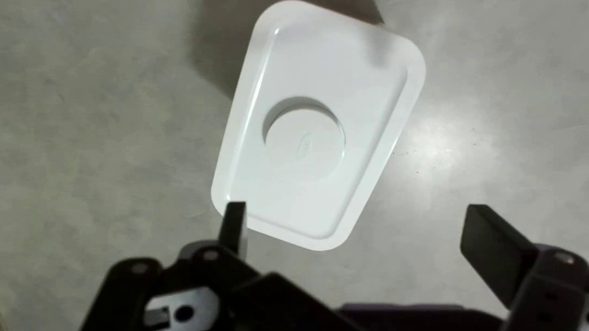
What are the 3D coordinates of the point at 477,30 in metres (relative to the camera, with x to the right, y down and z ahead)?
(0.166, -0.123, 0.370)

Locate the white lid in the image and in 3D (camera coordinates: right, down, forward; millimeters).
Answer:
[326, 66], at (19, -59, 240)

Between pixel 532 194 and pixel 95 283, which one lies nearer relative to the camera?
pixel 532 194

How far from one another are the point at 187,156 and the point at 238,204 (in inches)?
12.99

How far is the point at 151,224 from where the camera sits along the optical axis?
0.515 meters

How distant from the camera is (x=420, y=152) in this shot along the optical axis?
0.427m

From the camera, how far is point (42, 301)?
2.011ft

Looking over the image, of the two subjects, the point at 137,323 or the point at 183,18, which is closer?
the point at 137,323

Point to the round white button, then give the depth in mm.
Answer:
(305,143), 256 mm

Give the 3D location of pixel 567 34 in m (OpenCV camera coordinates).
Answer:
(0.241, -0.116, 0.363)

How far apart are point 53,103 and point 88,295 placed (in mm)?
300

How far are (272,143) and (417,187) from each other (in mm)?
242

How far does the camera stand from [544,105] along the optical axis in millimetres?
391

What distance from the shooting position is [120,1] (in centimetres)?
40.0

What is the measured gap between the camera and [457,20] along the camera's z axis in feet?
1.208

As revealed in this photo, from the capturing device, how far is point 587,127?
39.5 cm

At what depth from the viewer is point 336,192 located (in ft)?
0.907

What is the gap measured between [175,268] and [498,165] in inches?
15.54

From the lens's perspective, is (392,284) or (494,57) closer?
(494,57)
